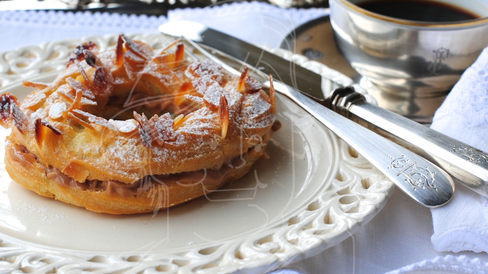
Q1. Work out how far the silver knife seen at column 366, row 113 is from the camera's viewpoint.
1: 19 cm
2: 34 cm
A1. 2: 34 cm

Q2. How far does the engraved silver handle seen at column 373, row 149 lie from the point of view of this shot?
1: 31 cm
2: 45 cm
A2. 1: 31 cm

Q3. Camera-wise, the golden brown pastry crust seen at column 140, row 140 or the black coffee, which is closer?
1: the golden brown pastry crust
2: the black coffee
A3. 1: the golden brown pastry crust

Q4. How long would the golden brown pastry crust seen at column 140, row 140 be if I held it up to a ruler?
1: 2 cm
2: 10 cm
3: 3 cm
4: 6 cm
A4. 2: 10 cm

